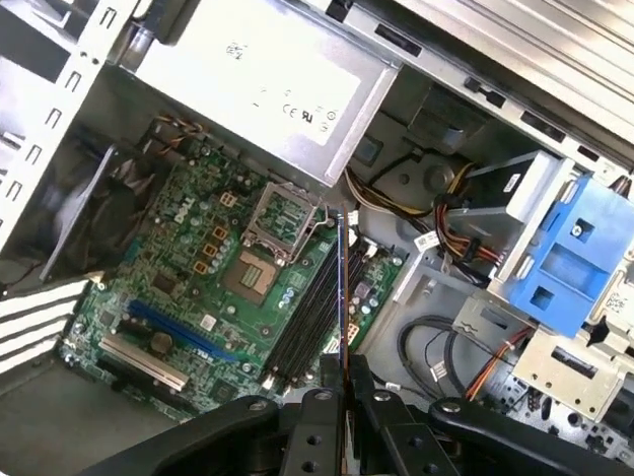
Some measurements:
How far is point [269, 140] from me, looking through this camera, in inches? 9.0 inches or so.
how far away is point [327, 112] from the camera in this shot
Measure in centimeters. 22.7 centimeters.
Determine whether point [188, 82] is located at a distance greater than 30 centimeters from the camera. no
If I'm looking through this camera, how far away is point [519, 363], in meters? Somewhere near 0.230 meters.
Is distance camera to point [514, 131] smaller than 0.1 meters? no
